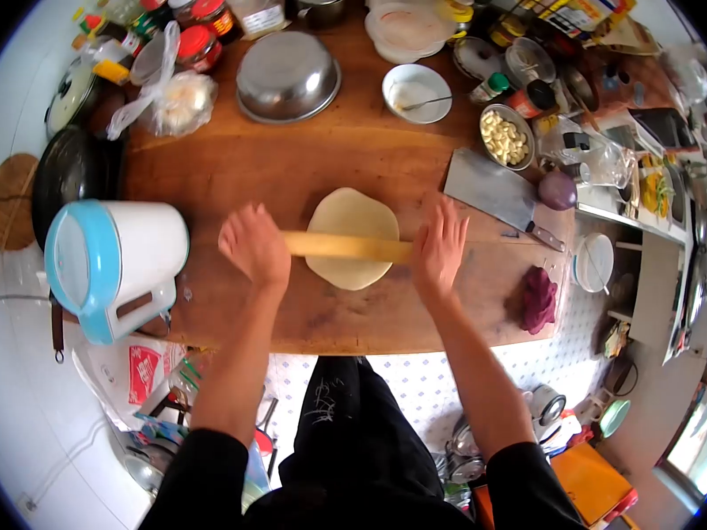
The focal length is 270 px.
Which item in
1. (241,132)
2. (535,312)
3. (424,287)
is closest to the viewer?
(424,287)

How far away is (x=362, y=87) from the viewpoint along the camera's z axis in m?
0.447

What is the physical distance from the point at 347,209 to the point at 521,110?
0.422 m

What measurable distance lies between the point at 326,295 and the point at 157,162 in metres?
0.467

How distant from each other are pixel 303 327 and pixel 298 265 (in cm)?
12.2

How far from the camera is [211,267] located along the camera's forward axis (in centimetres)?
48.9

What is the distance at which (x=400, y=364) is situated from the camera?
4.215ft

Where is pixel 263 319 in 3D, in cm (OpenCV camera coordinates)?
(-12.0, 7.3, 34.3)

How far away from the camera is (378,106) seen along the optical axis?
0.455 meters

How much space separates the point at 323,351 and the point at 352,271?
0.173m

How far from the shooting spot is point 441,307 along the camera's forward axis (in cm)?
37.2

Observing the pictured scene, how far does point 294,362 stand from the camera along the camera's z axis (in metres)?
1.253

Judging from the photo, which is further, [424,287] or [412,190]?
[412,190]

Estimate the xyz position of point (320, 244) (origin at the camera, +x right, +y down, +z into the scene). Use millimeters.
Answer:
(-52, -32, 429)

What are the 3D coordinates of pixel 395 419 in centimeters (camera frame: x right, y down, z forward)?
(10.3, 37.7, 58.4)

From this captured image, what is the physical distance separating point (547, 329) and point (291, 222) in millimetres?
662

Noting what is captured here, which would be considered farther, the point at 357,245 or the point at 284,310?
the point at 284,310

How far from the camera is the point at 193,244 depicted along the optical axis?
476 millimetres

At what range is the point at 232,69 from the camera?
39.1cm

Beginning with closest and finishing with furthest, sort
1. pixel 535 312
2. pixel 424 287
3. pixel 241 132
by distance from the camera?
pixel 424 287 < pixel 241 132 < pixel 535 312

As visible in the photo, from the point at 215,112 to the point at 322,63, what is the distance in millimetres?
235

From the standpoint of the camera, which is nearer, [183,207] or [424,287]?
[424,287]

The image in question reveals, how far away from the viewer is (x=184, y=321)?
0.494 metres
